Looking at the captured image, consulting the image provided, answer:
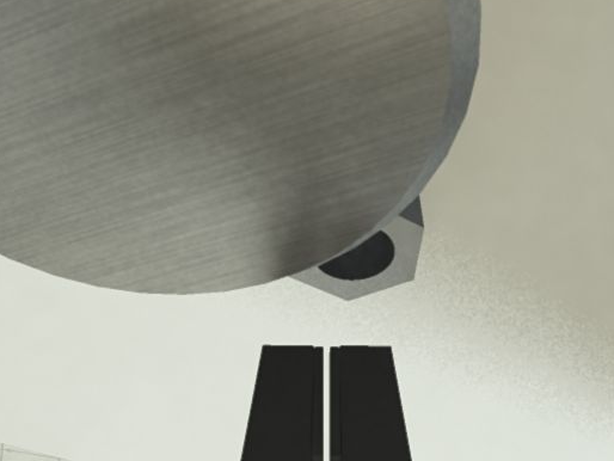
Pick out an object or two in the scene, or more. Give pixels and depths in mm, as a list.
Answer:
- can (196, 93): 84 mm

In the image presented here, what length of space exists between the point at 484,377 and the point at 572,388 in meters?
0.03

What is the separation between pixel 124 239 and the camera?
4.01 inches

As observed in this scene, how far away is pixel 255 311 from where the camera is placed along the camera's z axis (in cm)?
17.0

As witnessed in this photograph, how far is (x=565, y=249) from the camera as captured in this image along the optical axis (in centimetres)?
15.3

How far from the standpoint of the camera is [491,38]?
0.381 ft

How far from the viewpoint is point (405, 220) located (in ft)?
0.42

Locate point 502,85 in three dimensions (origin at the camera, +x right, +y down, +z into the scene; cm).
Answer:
(3.5, -2.6, 12.3)

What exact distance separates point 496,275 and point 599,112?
47mm

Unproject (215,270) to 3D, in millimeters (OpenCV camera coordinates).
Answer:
(-14, 6, 106)

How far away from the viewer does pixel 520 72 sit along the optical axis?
0.396 feet

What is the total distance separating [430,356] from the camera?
18.2 centimetres

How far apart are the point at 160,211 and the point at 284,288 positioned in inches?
2.73

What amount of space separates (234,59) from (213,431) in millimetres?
156

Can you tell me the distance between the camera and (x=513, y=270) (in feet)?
0.52
